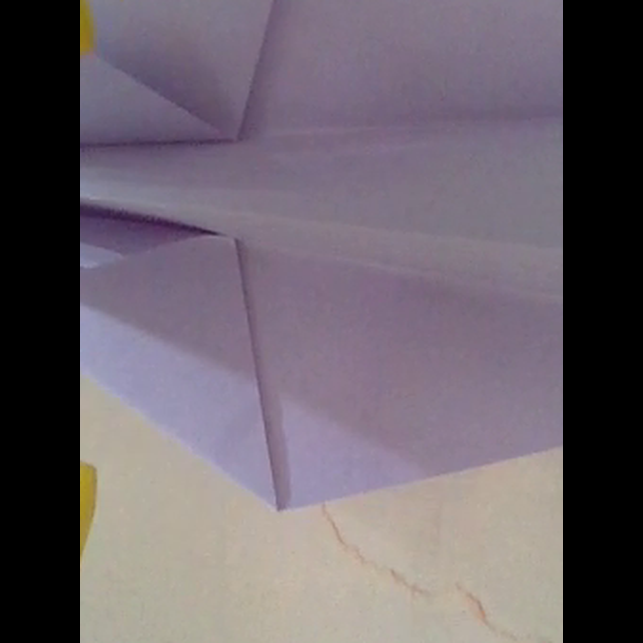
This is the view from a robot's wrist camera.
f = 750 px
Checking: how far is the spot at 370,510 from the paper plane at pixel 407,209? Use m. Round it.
roughly 0.07m
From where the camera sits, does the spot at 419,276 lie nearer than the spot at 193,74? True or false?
false
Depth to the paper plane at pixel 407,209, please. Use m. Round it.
roughly 0.13m
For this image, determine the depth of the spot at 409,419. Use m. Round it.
roughly 0.16m
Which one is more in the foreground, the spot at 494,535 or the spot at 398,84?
the spot at 398,84
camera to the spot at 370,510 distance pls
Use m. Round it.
roughly 0.16m
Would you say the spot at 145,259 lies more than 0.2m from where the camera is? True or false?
false
